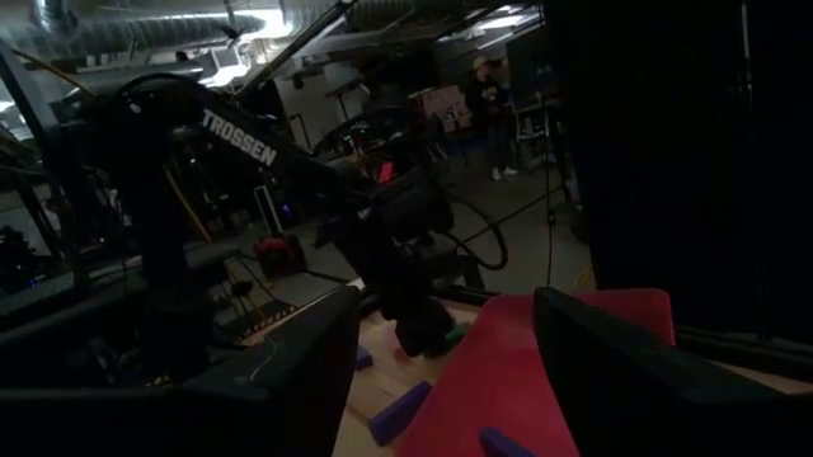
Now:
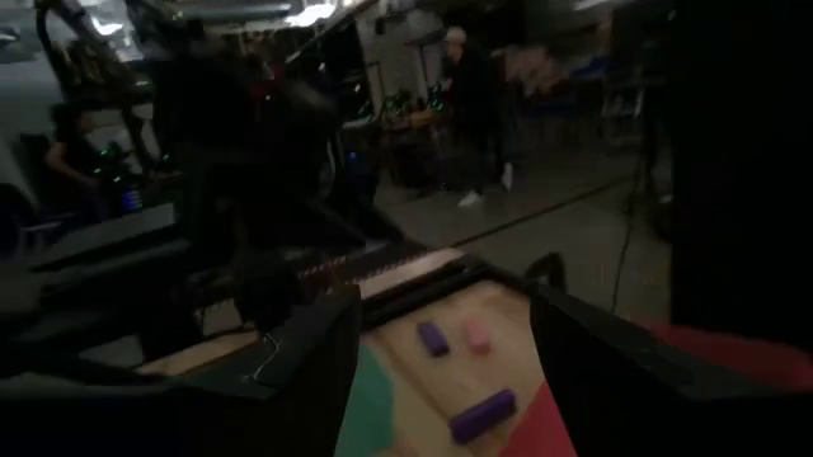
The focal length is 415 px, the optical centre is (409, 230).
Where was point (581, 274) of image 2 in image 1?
[519, 288]
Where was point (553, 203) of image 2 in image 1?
[486, 226]
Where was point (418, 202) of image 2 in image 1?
hidden
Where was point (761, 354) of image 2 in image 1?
[632, 300]
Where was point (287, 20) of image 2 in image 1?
[202, 82]
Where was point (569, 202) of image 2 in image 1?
[501, 223]
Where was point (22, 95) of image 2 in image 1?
out of view
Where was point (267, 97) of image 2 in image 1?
moved
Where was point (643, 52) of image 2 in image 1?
[539, 79]
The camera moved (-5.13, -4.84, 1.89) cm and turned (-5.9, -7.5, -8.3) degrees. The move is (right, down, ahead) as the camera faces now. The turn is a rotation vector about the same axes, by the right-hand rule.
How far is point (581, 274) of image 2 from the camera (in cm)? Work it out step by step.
Match in image 1: (519, 288)
Lens distortion: small
Without the rotation = (519, 288) rotated by (5.9, 7.5, 8.3) degrees = (571, 266)
Disparity in x = 571 - 581 = -10 px
Pixels from centre = 571 - 409 = 162 px
Depth = (focal length · move right - pixels from centre · move ahead) / disparity = (415 · (-5.13) - 162 · 1.89) / (-10) = (-2128.95 - 306.18) / (-10) = -2435.13 / (-10) = 243.5 cm
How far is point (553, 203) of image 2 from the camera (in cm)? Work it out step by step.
Match in image 1: (486, 226)
Lens distortion: small
Without the rotation = (486, 226) rotated by (5.9, 7.5, 8.3) degrees = (547, 198)
Disparity in x = 547 - 553 = -6 px, too small to triangulate
Estimated depth ≈ 362.8 cm
